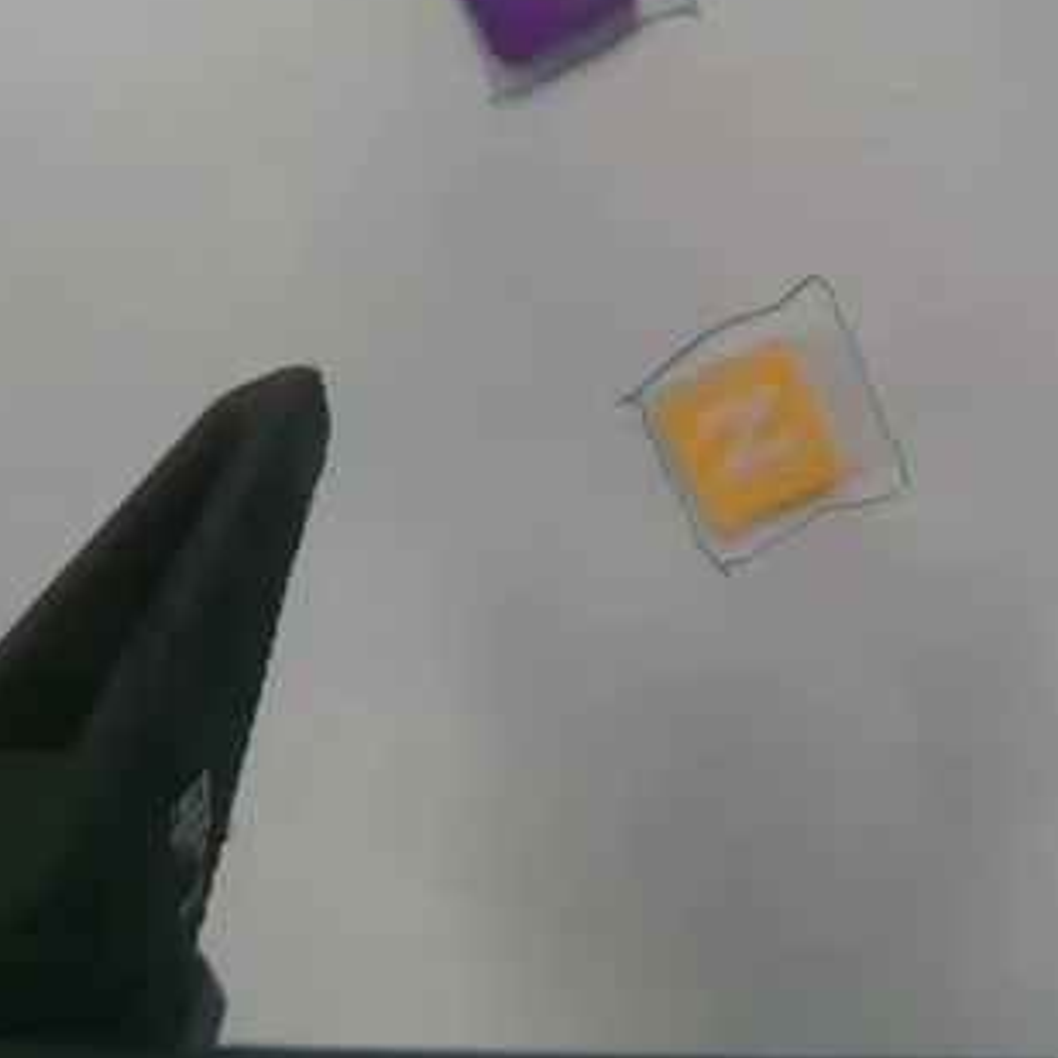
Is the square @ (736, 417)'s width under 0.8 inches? no
